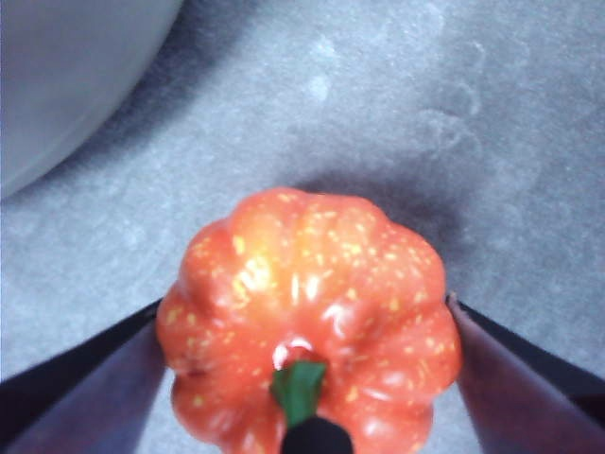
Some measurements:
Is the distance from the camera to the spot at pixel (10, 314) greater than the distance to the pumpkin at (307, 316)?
yep
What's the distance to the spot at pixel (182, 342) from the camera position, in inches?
4.0 inches
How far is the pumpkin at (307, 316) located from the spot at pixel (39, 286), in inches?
4.9 inches
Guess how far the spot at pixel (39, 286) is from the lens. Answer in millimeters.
165 millimeters
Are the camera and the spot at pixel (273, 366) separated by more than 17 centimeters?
nope
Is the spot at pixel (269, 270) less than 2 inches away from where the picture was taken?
nope
